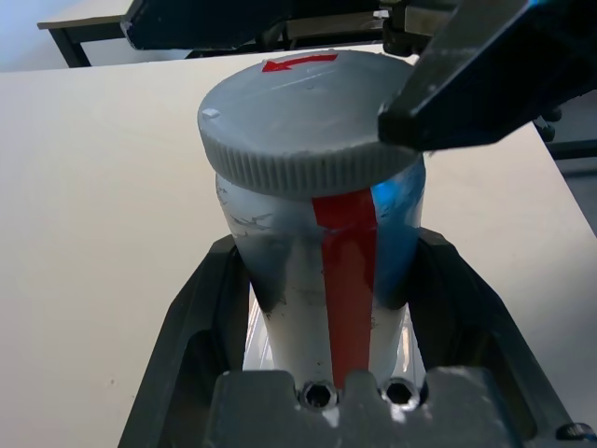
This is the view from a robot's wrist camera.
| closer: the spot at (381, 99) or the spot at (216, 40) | The spot at (381, 99). |
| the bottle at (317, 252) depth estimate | 8.9 cm. |
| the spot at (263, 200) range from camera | 8.4 cm. |
